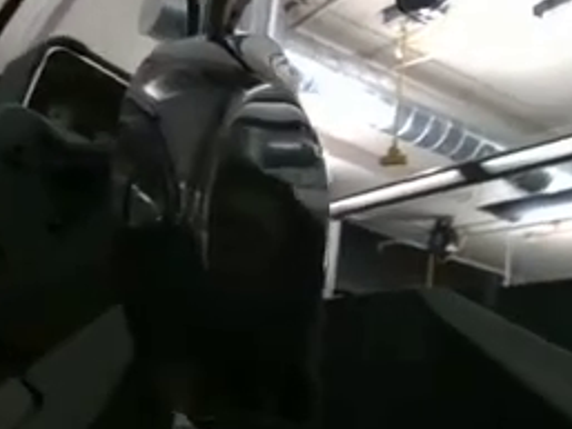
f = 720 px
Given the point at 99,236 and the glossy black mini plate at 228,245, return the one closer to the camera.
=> the glossy black mini plate at 228,245
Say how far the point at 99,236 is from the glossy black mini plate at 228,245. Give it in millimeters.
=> 89 millimeters
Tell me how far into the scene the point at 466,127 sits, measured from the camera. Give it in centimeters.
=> 375.8 centimeters
